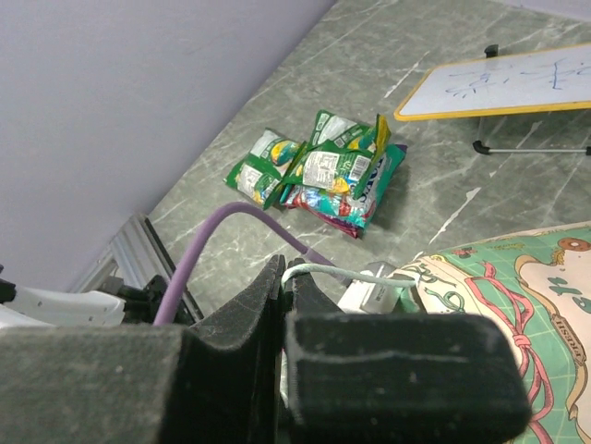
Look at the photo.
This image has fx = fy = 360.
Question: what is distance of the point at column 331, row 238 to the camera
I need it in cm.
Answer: 55.4cm

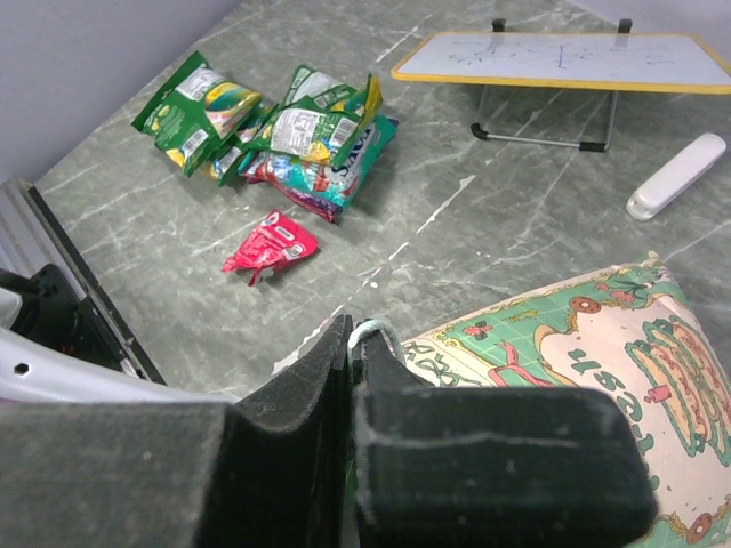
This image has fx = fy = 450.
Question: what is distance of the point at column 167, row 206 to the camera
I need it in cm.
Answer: 61.3cm

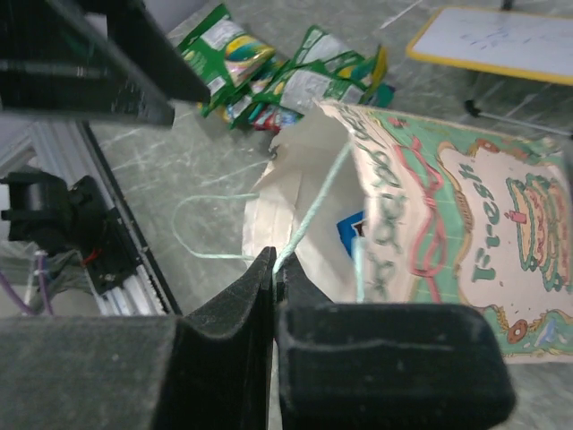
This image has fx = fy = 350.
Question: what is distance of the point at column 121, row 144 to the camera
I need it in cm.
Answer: 60.0cm

